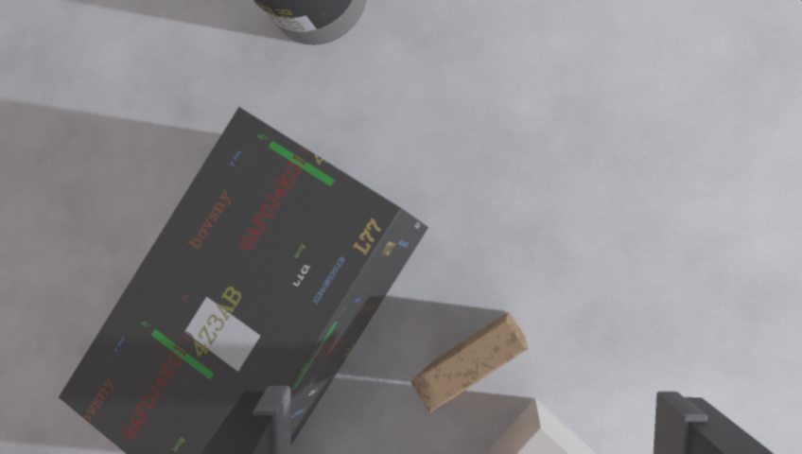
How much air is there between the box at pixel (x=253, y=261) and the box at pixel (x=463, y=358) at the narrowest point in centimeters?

3.2 cm

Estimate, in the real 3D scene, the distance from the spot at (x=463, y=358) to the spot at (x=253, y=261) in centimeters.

7.9 cm

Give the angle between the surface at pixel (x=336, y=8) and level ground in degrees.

90 degrees

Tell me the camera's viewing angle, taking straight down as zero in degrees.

12 degrees

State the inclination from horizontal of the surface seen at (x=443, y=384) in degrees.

0 degrees

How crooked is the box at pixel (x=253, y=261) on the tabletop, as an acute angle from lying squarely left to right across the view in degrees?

57 degrees

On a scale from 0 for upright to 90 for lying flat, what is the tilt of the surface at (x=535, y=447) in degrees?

90 degrees

